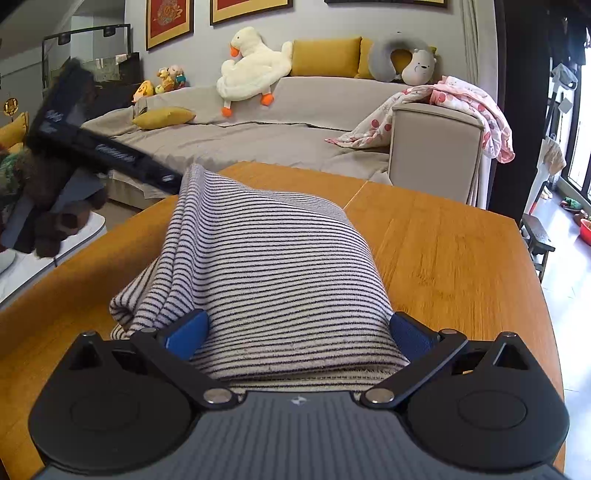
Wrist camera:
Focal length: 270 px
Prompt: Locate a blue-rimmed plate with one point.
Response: I don't see a blue-rimmed plate.

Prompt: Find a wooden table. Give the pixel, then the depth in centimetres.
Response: (462,259), 26.9 cm

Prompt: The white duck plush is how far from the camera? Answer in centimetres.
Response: I'd estimate 134.8 cm.

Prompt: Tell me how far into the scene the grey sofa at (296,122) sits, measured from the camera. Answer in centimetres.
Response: I'd say 134.4 cm.

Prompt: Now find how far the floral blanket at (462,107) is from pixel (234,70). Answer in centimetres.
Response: It's about 140.5 cm.

